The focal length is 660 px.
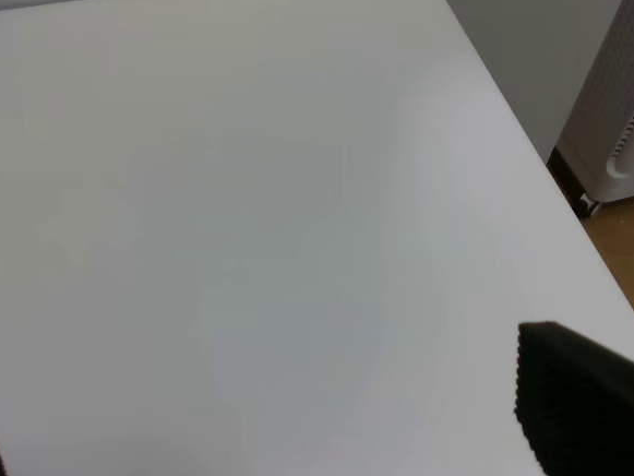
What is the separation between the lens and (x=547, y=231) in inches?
14.63

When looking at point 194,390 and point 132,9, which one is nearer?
point 194,390

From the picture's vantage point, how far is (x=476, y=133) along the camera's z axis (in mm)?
426

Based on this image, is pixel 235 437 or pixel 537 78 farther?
pixel 537 78

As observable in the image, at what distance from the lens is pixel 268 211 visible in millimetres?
391

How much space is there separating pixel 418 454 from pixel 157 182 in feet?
0.744

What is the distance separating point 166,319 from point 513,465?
0.184 metres

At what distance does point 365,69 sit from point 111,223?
20.9 cm

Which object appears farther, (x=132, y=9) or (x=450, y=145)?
(x=132, y=9)

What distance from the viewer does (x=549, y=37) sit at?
740 millimetres

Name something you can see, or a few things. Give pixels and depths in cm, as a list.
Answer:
- white appliance (633, 121): 110.7 cm

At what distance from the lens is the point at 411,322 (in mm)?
338

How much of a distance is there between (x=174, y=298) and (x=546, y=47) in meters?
0.575

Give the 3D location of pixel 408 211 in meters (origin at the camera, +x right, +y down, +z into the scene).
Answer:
(0.054, -0.016, 0.386)

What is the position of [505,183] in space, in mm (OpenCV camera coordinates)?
(114, -33, 397)

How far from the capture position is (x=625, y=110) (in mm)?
1096

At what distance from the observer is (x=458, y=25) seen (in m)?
0.503

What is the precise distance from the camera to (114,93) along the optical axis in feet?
1.537
